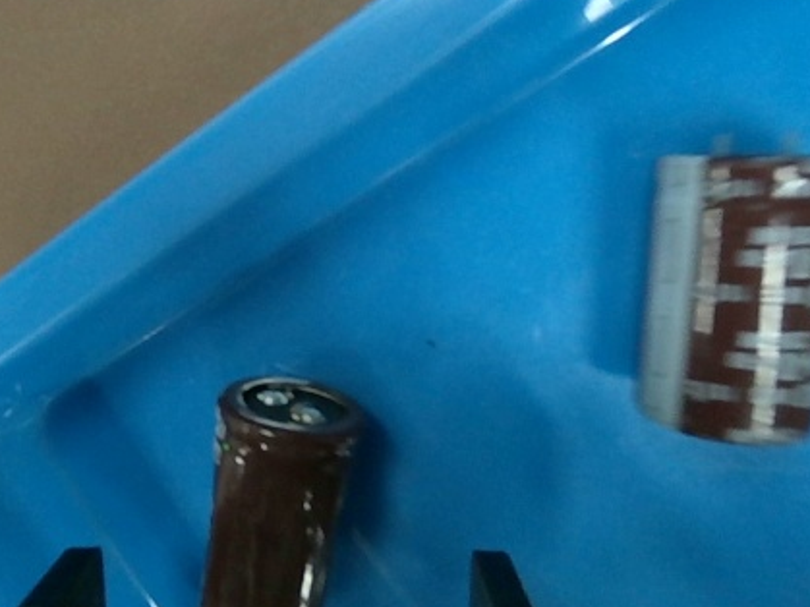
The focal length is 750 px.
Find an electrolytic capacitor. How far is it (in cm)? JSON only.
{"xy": [749, 229], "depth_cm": 11.3}
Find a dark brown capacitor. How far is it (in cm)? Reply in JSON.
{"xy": [285, 432], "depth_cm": 13.8}
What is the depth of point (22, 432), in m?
0.17
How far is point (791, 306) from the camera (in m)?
0.11
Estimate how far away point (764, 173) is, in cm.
11.1
